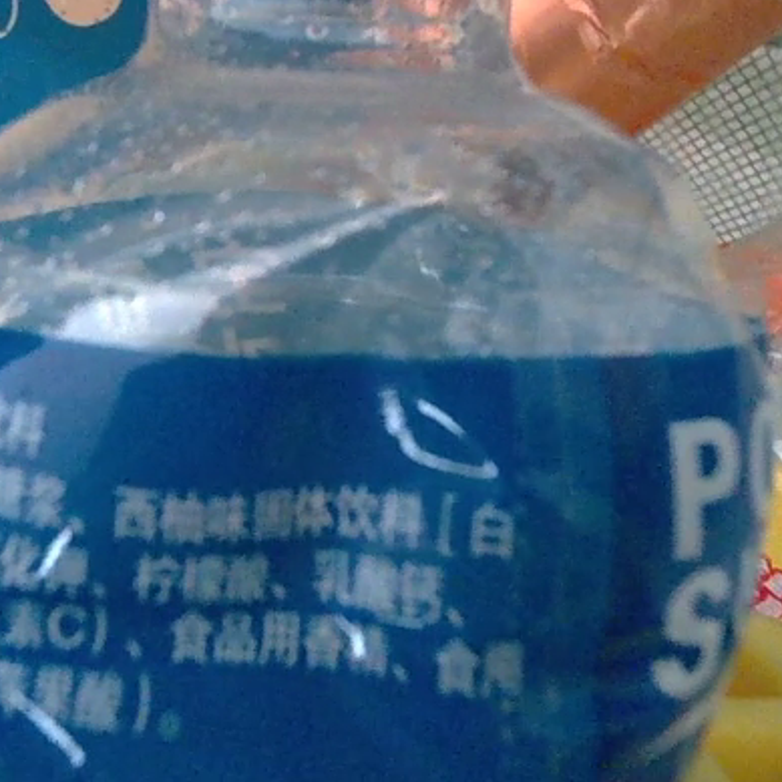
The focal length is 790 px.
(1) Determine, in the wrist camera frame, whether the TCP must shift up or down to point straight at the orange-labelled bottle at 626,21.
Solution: up
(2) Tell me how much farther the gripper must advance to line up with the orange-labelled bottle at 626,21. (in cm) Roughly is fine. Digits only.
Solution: 7
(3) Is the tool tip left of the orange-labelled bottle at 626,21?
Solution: yes
